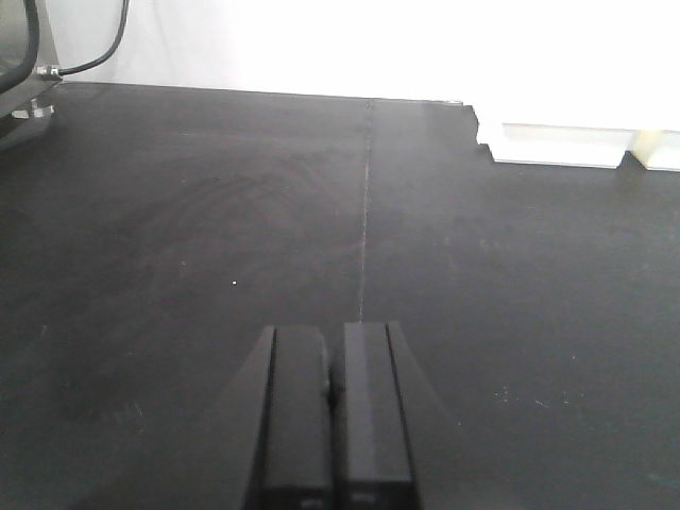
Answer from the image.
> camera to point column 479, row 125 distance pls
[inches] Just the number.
23.9
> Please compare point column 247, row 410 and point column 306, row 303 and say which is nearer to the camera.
point column 247, row 410
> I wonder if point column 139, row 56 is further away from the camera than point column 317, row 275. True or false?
true
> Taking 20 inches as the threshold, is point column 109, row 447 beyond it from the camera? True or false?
false
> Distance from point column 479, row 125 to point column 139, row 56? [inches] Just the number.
19.2
